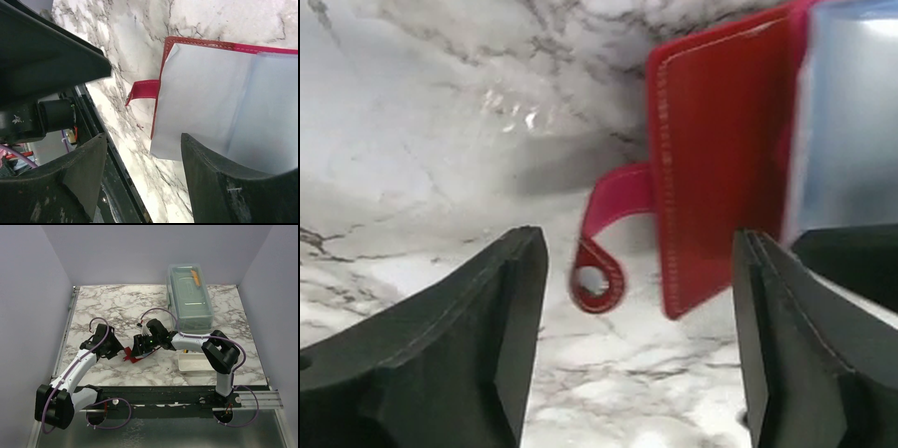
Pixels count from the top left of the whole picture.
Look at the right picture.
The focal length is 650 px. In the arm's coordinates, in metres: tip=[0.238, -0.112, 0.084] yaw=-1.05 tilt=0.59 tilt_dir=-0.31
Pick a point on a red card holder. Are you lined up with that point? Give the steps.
Red card holder: pixel (725, 151)
Where the gripper would land: (545, 124)
Gap right in the image ≈ 0.056 m
Gap up in the image ≈ -0.013 m
Image right, in the arm's axes = (cos(yaw), sin(yaw)) = (cos(-1.05), sin(-1.05)) = (0.498, -0.867)
Image up, in the arm's axes = (-sin(yaw), cos(yaw)) = (0.867, 0.498)
Move = gap right * image right + gap up * image up = 0.056 * (0.498, -0.867) + (-0.013) * (0.867, 0.498) = (0.017, -0.055) m
Goal = tip + move = (0.238, -0.112) + (0.017, -0.055) = (0.255, -0.167) m
Length of the move = sqrt(0.017^2 + (-0.055)^2) = 0.058 m
Lined up (within 0.02 m)? 0.058 >= 0.02, so no
